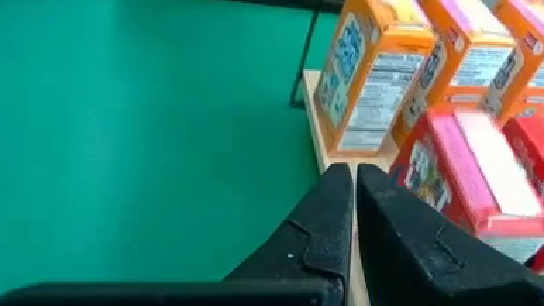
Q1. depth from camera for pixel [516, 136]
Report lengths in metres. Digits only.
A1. 0.238

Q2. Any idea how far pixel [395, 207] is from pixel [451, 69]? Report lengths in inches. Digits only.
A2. 10.3

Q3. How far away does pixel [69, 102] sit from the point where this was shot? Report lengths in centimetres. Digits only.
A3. 41.4

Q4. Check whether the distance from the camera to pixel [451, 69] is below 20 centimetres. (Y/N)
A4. N.

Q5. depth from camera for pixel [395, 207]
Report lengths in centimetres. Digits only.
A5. 8.0

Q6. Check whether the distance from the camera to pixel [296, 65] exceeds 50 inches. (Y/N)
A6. N.

